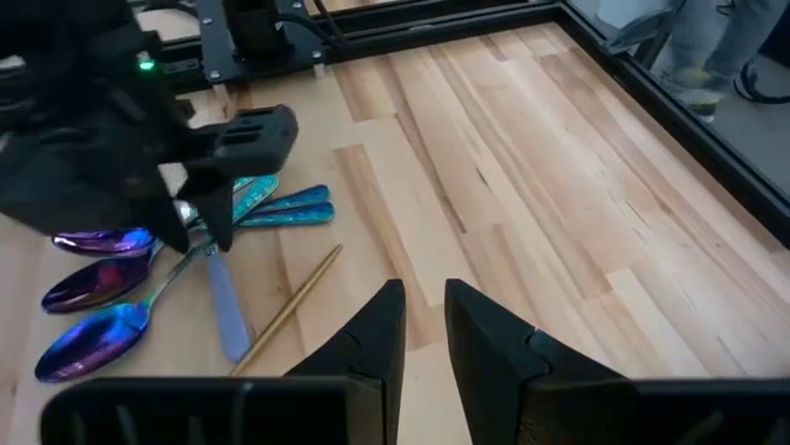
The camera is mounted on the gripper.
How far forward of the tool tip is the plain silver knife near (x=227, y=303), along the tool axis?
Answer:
15.6cm
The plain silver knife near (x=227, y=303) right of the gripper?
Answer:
No
